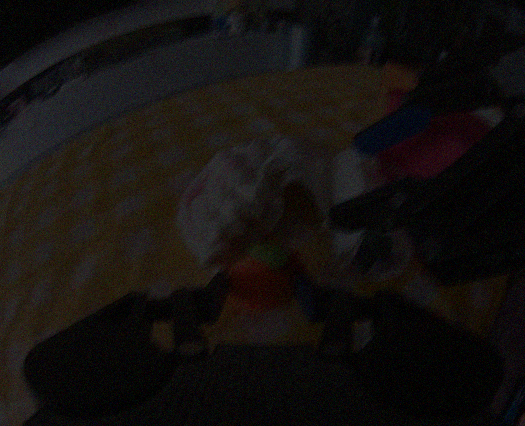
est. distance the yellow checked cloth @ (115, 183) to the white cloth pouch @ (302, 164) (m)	0.22
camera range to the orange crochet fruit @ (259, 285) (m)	0.14
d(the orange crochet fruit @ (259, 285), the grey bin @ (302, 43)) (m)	1.76
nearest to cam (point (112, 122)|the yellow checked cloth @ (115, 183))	yellow checked cloth @ (115, 183)
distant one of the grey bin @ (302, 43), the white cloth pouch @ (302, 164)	grey bin
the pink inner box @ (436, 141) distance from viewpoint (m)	0.14
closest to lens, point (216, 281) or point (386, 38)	point (216, 281)
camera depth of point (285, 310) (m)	0.17
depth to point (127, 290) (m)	0.17
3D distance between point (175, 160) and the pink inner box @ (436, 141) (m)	0.26
